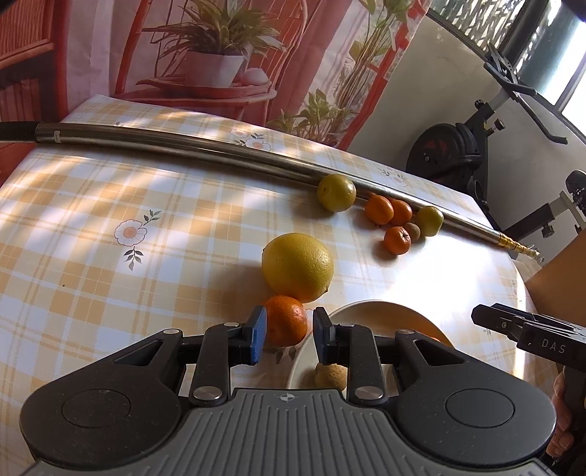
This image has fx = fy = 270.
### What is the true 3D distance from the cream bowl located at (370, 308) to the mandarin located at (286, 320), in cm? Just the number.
8.8

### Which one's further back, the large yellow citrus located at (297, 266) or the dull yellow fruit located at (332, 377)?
large yellow citrus

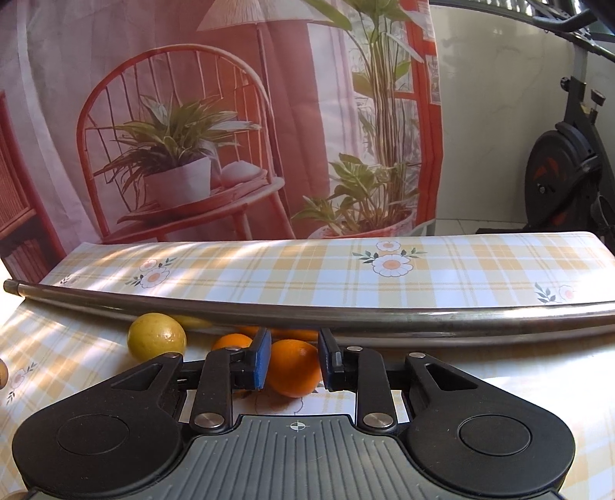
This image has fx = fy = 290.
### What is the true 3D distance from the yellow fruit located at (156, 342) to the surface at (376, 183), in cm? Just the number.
67.0

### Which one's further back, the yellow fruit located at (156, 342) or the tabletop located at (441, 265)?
tabletop

